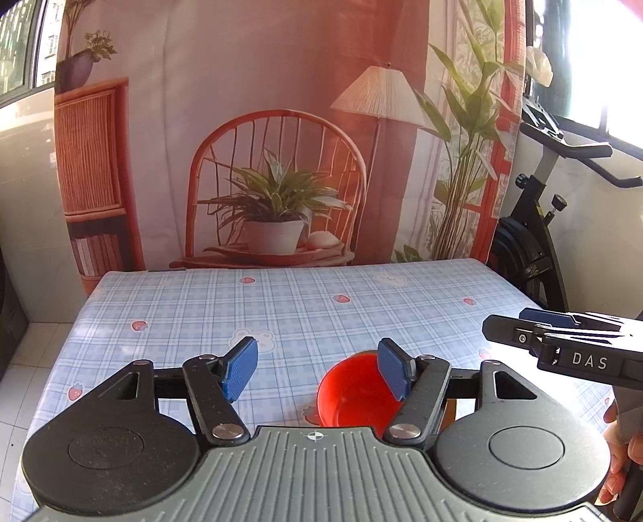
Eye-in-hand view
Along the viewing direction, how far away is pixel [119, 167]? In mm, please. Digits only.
521
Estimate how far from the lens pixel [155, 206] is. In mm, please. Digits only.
595
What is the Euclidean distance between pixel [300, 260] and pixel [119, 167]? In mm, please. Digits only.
497
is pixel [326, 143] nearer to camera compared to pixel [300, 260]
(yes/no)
Yes.
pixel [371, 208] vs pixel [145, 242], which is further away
pixel [371, 208]
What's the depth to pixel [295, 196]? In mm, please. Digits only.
673
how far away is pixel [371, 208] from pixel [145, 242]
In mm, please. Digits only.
563
